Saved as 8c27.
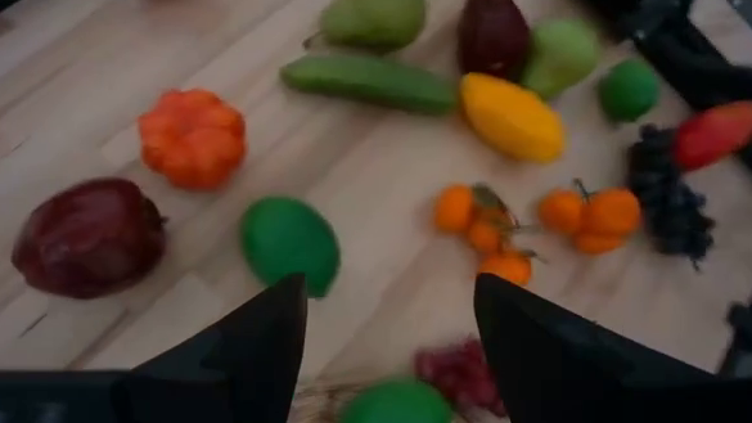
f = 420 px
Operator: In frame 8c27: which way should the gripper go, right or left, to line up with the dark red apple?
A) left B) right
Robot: A)
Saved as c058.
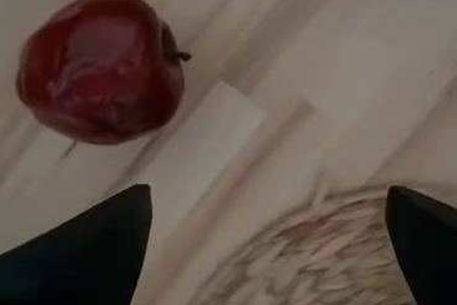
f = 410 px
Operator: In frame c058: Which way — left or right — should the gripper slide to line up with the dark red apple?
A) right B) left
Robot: B)
